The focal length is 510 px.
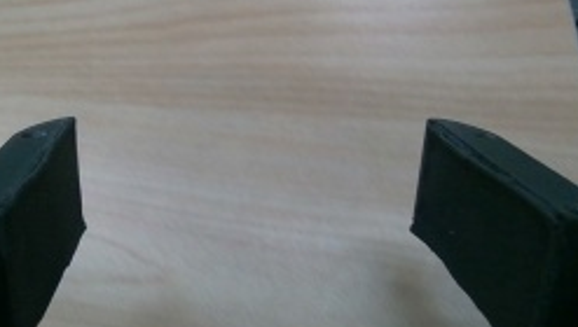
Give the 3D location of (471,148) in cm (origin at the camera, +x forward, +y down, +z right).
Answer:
(9.0, -0.3, 2.9)

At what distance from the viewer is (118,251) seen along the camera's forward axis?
5.08 inches

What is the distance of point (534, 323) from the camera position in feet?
0.252

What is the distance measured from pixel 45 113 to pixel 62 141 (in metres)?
0.078

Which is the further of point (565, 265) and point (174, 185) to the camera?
point (174, 185)

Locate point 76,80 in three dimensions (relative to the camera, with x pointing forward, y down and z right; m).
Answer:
(0.157, -0.027, -0.070)

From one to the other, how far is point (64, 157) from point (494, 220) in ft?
0.229

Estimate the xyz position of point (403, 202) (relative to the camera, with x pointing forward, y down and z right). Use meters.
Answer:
(0.135, 0.009, 0.028)

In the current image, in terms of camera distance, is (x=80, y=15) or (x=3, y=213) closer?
(x=3, y=213)

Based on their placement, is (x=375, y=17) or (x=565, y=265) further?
(x=375, y=17)

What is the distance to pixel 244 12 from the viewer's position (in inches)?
6.65

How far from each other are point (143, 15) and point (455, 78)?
0.103m

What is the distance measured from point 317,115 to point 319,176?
19mm

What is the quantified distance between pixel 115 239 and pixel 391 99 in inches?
3.37

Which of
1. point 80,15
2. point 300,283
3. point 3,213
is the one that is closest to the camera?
point 3,213

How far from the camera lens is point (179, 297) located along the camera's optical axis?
0.123 m

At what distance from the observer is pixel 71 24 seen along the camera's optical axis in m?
0.169

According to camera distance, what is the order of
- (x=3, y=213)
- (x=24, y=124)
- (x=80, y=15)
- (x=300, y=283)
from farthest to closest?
1. (x=80, y=15)
2. (x=24, y=124)
3. (x=300, y=283)
4. (x=3, y=213)

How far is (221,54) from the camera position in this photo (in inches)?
6.30

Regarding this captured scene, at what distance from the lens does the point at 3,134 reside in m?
0.147

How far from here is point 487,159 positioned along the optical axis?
0.085m

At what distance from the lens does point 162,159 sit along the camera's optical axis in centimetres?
14.2

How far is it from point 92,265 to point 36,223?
59 mm
